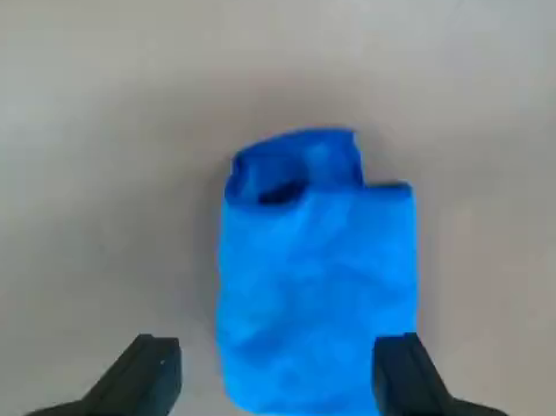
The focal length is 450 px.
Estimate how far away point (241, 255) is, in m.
0.22
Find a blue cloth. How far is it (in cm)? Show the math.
Pixel: (319, 244)
Edges: (219, 271), (416, 277)
Apparent span = sqrt((416 - 219)^2 + (277 - 271)^2) = 197 px
True span ≈ 10.3 cm
Depth = focal length * true span / apparent span = 450 * 10.3 / 197 = 23.5 cm
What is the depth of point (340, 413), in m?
0.27
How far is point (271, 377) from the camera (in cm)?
25.2
